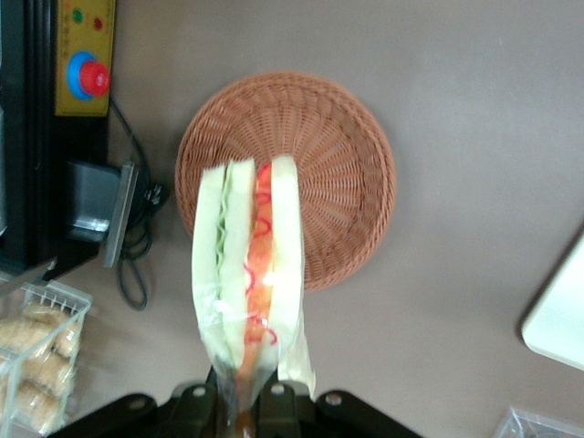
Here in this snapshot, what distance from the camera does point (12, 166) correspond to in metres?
0.420

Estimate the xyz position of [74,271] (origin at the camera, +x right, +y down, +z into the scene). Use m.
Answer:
(-0.380, 0.083, 0.607)

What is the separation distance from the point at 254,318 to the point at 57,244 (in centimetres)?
45.8

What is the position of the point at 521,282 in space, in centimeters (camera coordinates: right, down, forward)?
(32.7, 8.5, 50.6)

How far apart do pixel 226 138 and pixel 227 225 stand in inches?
14.04

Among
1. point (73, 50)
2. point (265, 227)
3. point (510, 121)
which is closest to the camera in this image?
point (265, 227)

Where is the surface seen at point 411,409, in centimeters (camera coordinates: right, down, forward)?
(19.6, 31.2, 59.1)

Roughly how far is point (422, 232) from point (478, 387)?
280 millimetres

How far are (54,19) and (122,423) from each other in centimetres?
45.4

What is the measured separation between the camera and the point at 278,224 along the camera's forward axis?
0.166 metres

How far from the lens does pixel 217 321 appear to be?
0.471 ft

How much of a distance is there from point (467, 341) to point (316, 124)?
0.401m

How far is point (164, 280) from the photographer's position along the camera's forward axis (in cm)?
58.8

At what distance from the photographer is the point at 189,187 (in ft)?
1.593

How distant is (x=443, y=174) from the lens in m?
0.479

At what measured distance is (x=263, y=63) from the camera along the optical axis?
1.542 ft

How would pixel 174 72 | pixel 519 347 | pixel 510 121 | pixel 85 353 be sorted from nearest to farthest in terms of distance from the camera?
pixel 510 121 < pixel 174 72 < pixel 519 347 < pixel 85 353

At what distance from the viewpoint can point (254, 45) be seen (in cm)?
46.6

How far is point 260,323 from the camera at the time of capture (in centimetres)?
14.3

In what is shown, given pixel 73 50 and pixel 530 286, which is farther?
pixel 530 286

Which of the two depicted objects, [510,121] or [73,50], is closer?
[73,50]

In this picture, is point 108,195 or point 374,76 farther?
point 108,195

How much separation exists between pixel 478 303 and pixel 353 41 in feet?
1.345
